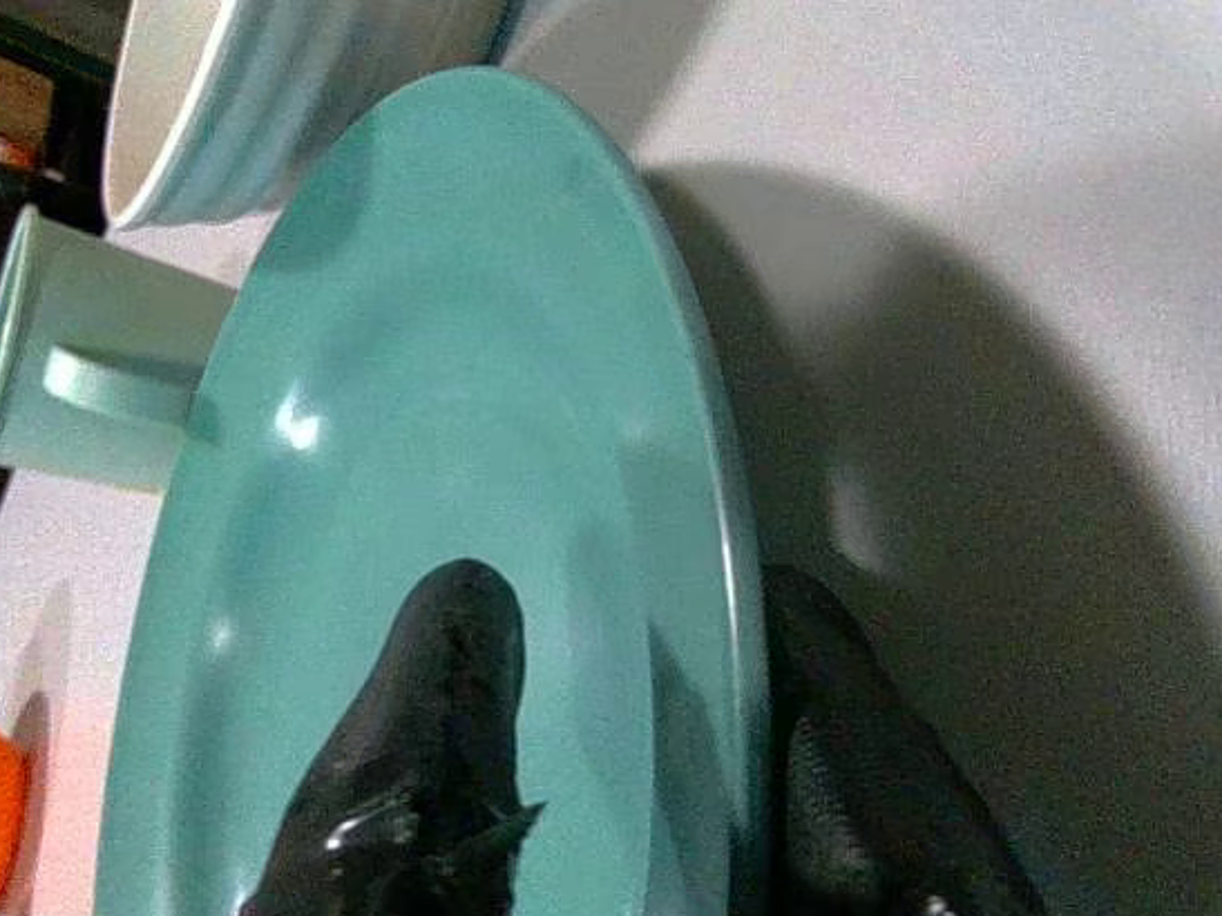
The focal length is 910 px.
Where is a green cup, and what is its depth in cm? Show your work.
Location: (103, 334)
Endpoints: (49, 472), (127, 253)
Apparent size = sqrt((127 - 49)^2 + (472 - 253)^2) = 232 px
Real size: about 7.3 cm
Distance from the camera = focal length * real size / apparent size = 910 * 7.3 / 232 = 28.6 cm
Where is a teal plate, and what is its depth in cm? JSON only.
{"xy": [461, 367], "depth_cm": 16.8}
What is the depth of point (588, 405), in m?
0.127
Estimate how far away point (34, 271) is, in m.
0.253
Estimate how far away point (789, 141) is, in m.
0.131
